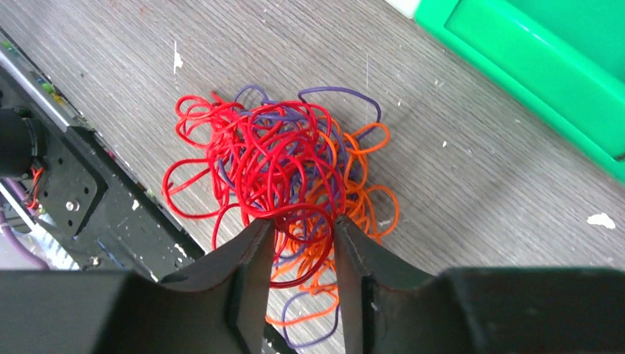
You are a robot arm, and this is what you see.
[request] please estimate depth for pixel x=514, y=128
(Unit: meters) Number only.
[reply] 0.166
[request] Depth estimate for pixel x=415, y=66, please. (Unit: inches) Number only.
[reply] 7.1
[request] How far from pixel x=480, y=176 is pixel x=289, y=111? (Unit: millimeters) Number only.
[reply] 110
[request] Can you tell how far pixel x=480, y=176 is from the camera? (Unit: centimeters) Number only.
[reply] 17.4
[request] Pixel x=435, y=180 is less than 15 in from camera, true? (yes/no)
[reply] Yes.
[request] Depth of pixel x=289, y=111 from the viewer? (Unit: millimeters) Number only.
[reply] 172
